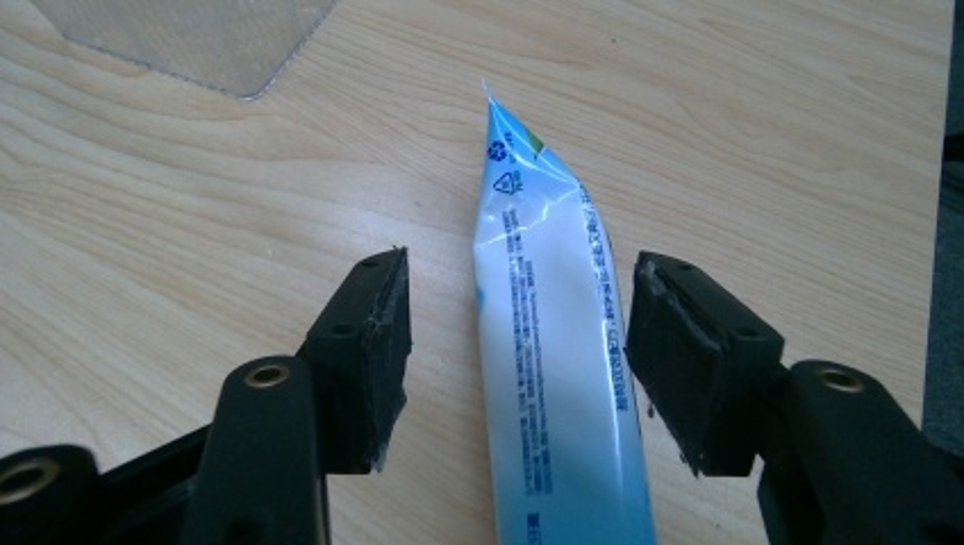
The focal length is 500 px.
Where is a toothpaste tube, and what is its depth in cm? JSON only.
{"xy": [571, 487], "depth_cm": 12.0}
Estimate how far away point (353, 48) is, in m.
0.23
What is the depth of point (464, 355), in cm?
16.9
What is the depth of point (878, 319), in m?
0.18
